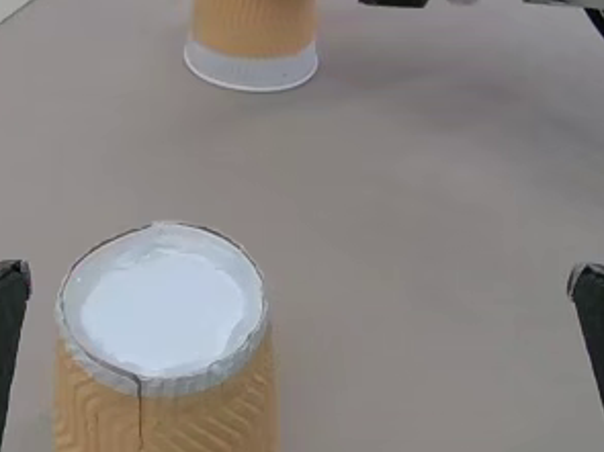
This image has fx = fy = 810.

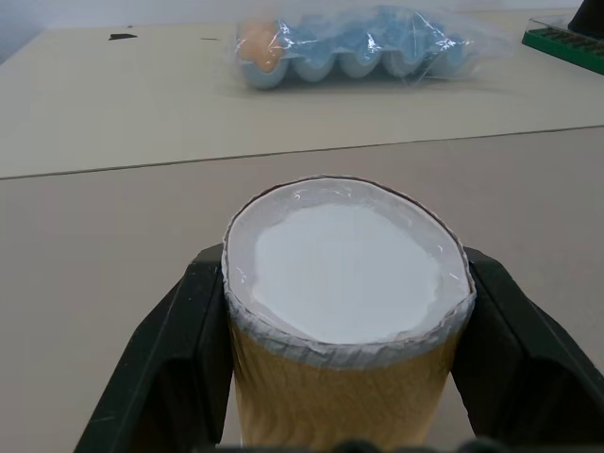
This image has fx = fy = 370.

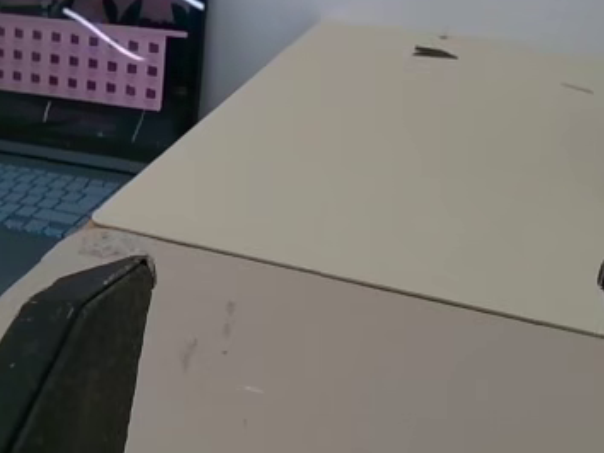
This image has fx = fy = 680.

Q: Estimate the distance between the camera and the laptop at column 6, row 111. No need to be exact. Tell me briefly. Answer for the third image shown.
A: Maybe 684 mm.
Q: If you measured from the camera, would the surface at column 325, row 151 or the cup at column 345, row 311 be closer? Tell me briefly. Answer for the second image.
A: the cup at column 345, row 311
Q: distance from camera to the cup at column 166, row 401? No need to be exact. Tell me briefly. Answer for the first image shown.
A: 179 mm.
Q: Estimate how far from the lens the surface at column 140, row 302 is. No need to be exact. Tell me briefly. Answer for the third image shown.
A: 98 mm.
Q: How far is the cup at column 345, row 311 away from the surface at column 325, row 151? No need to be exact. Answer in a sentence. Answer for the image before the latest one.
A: The distance is about 215 mm.
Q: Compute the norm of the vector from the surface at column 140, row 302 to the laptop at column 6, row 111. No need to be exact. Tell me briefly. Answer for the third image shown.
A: About 659 mm apart.
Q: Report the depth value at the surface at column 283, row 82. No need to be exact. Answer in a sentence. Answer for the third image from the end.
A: I'd estimate 420 mm.
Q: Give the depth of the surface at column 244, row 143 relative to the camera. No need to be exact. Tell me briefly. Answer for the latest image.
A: About 400 mm from the camera.
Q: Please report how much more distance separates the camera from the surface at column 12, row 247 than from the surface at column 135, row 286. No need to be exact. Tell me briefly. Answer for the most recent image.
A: Around 446 mm, I think.
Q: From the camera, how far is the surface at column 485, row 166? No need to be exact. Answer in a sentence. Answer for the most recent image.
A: I'd say 388 mm.
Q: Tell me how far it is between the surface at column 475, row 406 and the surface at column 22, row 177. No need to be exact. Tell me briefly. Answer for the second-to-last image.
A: Approximately 292 mm.
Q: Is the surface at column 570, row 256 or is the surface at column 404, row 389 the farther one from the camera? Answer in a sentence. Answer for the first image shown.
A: I'd go with the surface at column 570, row 256.
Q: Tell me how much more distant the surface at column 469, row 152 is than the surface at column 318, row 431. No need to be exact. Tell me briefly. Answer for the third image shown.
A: Looks like 188 mm.
